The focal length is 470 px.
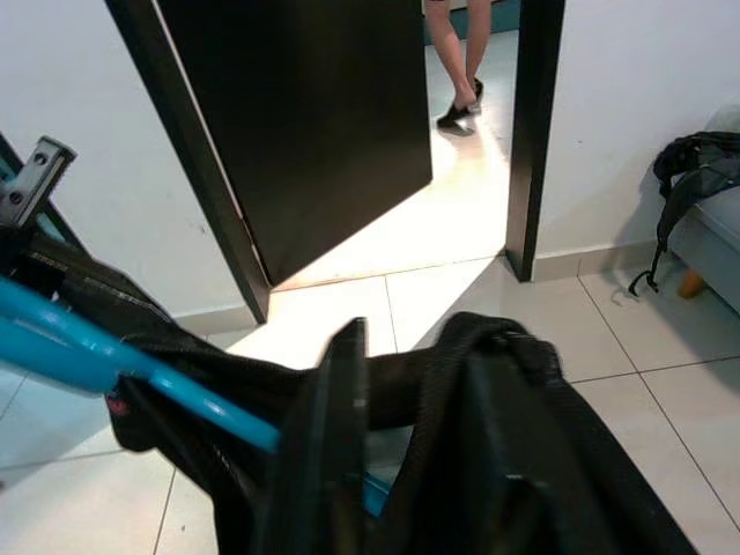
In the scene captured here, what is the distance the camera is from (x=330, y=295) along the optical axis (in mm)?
1393

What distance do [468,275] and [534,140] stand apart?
447mm

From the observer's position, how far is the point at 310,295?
1405 millimetres

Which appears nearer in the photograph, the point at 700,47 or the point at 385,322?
the point at 700,47

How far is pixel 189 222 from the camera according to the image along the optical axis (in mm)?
1130

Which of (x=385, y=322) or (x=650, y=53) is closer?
(x=650, y=53)

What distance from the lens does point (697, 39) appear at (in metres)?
0.927

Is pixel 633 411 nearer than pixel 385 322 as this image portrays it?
Yes

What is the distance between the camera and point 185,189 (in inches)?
42.22

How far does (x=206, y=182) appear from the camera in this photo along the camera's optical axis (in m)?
1.091

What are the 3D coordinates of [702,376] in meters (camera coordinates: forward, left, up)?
(1.027, -0.735, -0.231)

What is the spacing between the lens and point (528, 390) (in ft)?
0.280

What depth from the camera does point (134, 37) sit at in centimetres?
87.3

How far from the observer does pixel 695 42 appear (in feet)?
3.047

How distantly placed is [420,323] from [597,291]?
18.90 inches

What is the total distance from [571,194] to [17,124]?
122.9cm

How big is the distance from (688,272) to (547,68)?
64.0 centimetres

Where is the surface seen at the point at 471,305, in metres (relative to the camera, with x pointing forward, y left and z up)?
(1.278, -0.278, -0.094)

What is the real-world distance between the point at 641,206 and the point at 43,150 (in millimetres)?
1280

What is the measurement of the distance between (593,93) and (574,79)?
0.058 m

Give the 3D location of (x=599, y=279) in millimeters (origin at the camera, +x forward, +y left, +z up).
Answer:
(1280, -632, -22)
